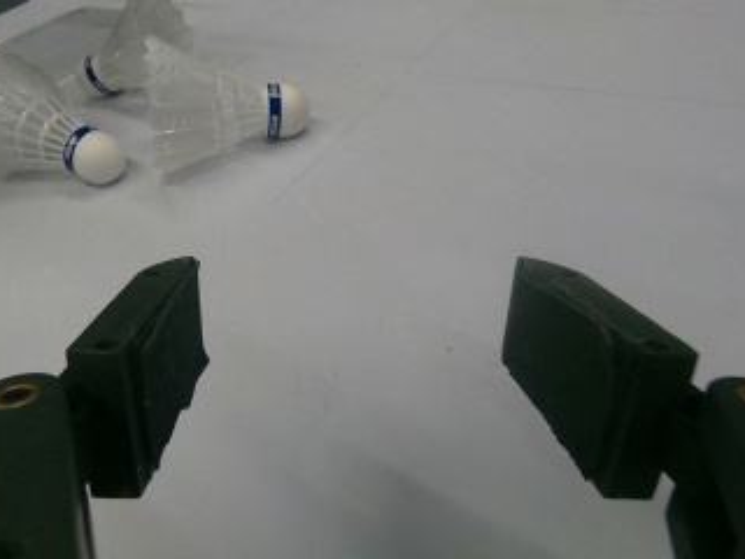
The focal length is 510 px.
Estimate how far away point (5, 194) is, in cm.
26.9
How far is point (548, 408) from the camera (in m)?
0.086
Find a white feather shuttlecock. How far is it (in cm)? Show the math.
Pixel: (213, 110)
Edges: (152, 106), (295, 88)
Apparent span = sqrt((295 - 152)**2 + (106 - 88)**2) = 144 px
Physical span ~ 7.0 cm
Depth = focal length * physical span / apparent span = 510 * 7.0 / 144 = 24.8 cm
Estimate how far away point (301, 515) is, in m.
0.127
